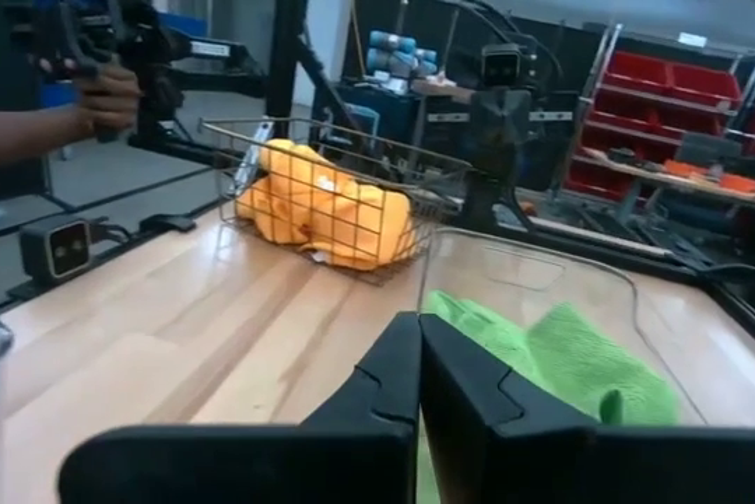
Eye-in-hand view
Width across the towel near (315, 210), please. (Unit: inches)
3.8

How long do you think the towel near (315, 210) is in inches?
8.4

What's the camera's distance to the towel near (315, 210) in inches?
20.4

